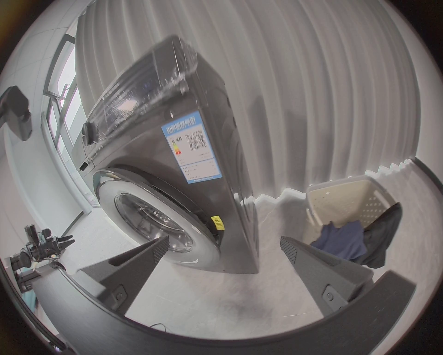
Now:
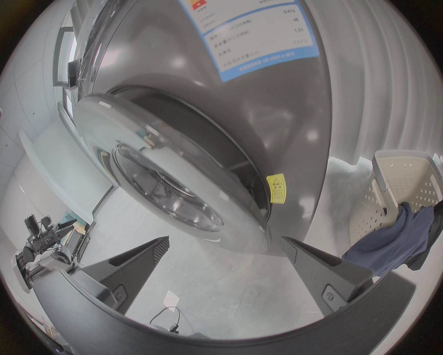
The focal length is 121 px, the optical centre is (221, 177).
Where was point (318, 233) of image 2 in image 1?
[275, 252]
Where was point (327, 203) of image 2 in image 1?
[282, 227]
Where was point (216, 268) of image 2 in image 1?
[192, 289]
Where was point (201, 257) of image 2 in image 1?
[178, 281]
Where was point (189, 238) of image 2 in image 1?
[167, 266]
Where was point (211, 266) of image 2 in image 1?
[188, 289]
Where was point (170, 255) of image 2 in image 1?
[149, 283]
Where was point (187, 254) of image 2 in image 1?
[165, 280]
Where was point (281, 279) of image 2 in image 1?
[248, 292]
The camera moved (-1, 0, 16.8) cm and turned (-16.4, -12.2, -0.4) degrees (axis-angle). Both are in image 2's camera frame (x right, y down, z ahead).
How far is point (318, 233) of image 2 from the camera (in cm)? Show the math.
Same point in image 1: (275, 252)
Lens distortion: too large to triangulate
Estimated depth ≈ 41.0 cm
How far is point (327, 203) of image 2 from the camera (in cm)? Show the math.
Same point in image 1: (282, 227)
Lens distortion: too large to triangulate
Estimated depth ≈ 47.3 cm
